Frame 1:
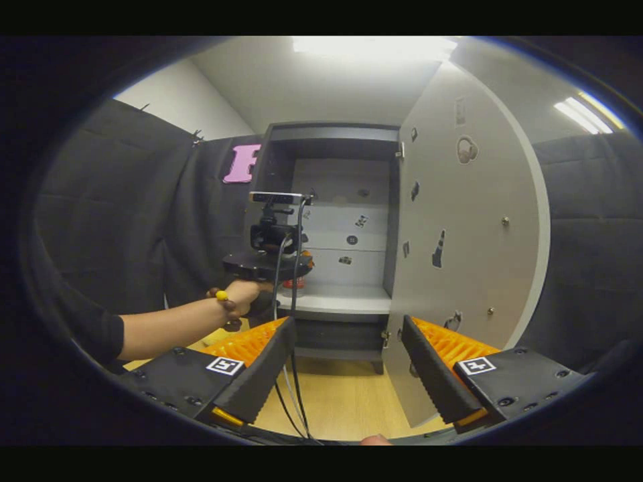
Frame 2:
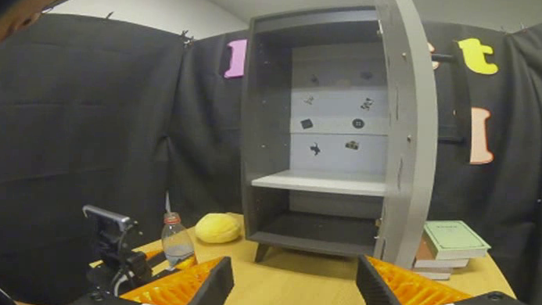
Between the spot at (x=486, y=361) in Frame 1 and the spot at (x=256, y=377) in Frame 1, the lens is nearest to the spot at (x=486, y=361) in Frame 1.
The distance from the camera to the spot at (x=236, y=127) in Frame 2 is 1.04 m.
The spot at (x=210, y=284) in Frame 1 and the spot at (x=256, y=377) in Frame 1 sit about 0.95 m from each other.
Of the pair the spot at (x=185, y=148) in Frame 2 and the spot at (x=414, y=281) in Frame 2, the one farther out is the spot at (x=185, y=148) in Frame 2.
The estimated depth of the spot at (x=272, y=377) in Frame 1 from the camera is 0.10 m.
